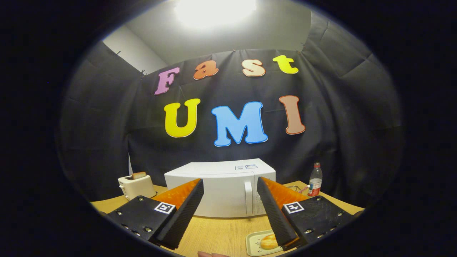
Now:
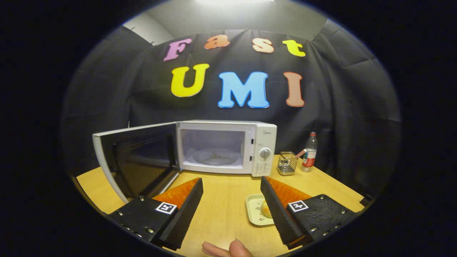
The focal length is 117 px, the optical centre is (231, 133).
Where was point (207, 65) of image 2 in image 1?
[199, 100]
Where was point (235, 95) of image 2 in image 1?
[231, 132]
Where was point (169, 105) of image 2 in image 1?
[166, 145]
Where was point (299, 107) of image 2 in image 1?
[300, 133]
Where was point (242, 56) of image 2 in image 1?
[233, 85]
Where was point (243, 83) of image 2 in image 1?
[238, 118]
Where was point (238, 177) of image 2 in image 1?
[239, 220]
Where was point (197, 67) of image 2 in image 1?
[189, 103]
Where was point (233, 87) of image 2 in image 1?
[228, 124]
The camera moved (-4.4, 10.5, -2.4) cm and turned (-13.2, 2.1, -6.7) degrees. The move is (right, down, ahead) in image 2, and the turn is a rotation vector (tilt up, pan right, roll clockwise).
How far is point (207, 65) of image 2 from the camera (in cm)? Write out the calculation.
Match in image 1: (199, 100)
Lens distortion: too large to triangulate
Depth ~ 73.6 cm
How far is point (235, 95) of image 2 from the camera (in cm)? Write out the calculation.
Match in image 1: (231, 132)
Lens distortion: too large to triangulate
Depth ~ 74.8 cm
